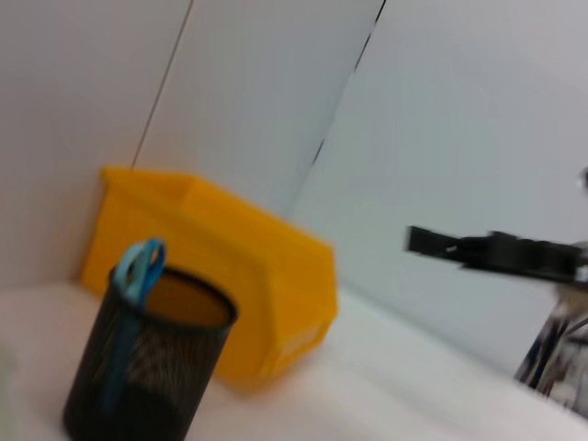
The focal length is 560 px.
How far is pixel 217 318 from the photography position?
14.75 inches

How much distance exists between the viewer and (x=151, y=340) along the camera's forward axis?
1.029 ft

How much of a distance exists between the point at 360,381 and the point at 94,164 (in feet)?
1.099

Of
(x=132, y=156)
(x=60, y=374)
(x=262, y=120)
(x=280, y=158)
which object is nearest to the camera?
(x=60, y=374)

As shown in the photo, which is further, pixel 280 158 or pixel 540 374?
pixel 540 374

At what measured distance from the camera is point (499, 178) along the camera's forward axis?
30.86 inches

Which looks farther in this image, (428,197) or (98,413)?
(428,197)

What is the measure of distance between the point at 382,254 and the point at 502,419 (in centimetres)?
30.1

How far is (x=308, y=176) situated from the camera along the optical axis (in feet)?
2.956

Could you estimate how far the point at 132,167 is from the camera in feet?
1.747

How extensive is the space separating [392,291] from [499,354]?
0.170 metres

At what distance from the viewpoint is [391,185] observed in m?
0.848

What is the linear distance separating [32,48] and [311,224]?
0.574 meters

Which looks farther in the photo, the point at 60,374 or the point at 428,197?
the point at 428,197

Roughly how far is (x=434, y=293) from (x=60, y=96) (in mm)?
595

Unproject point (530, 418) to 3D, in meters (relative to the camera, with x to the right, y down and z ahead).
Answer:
(0.285, 0.230, 0.664)

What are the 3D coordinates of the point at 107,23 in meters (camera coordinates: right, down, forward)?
(-0.137, -0.152, 0.429)

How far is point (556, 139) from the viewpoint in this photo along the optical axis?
0.752 metres

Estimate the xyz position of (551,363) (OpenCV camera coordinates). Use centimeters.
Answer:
(107.0, 57.1, 229.2)

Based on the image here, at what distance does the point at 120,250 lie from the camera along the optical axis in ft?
1.653

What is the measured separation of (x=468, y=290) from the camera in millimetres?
810

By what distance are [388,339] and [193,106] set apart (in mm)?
383

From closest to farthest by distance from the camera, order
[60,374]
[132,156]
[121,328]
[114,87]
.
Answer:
[121,328], [60,374], [114,87], [132,156]
